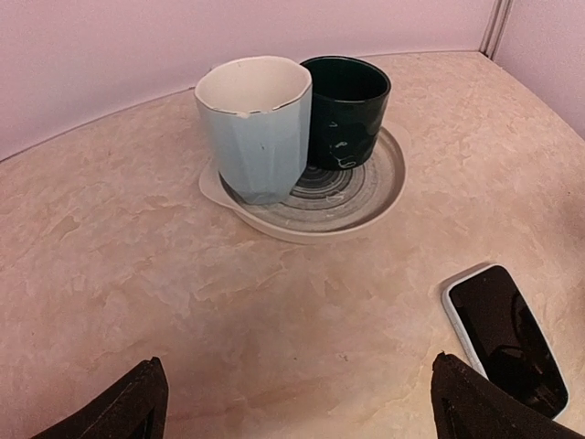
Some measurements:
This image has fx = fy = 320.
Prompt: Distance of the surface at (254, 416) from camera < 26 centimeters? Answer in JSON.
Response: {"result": true}

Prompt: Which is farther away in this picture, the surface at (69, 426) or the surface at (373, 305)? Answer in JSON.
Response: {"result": "surface at (373, 305)"}

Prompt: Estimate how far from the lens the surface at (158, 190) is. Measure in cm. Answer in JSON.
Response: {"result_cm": 31.7}

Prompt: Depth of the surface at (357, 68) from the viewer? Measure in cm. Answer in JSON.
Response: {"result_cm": 29.2}

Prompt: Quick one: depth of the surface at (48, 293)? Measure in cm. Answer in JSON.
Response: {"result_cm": 24.5}

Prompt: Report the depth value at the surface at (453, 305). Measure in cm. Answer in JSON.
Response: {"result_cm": 23.0}

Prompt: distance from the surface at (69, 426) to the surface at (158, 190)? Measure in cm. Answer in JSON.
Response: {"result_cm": 29.1}

